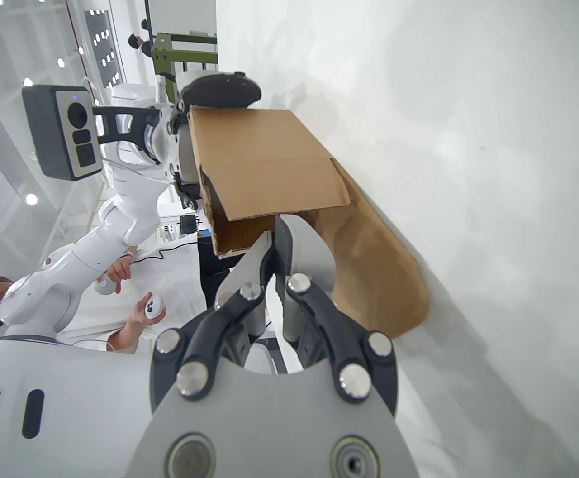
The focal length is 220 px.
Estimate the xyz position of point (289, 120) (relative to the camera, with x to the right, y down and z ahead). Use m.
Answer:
(0.003, -0.080, 0.163)

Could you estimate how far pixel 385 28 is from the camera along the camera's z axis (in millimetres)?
82

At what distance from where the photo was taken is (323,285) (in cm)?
9.1

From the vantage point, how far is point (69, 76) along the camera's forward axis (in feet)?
15.025

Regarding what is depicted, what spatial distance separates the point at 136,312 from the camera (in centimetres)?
66.7

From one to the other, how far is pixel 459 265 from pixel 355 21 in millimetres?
116

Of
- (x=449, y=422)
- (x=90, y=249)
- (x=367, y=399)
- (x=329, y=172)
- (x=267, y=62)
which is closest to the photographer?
(x=367, y=399)

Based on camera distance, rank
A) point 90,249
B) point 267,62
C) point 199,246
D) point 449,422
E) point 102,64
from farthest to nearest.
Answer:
point 102,64, point 199,246, point 90,249, point 267,62, point 449,422

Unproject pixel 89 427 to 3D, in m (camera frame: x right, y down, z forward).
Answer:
(-0.315, 0.328, 0.296)

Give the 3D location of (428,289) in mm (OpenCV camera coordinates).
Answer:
(58, 26, 84)

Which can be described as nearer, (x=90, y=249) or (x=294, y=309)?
(x=294, y=309)

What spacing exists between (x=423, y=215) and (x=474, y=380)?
0.062 metres

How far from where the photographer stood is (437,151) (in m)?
0.072

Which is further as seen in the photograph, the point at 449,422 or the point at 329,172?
the point at 329,172

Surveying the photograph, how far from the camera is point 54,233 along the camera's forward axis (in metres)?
4.256

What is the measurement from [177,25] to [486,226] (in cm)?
165.3

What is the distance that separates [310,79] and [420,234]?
0.122 metres

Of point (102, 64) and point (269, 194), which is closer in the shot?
point (269, 194)

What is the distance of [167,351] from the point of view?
0.062m

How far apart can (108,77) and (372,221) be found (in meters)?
7.717

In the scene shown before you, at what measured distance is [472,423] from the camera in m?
0.069

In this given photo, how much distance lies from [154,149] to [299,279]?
0.699 ft

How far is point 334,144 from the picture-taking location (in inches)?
5.07
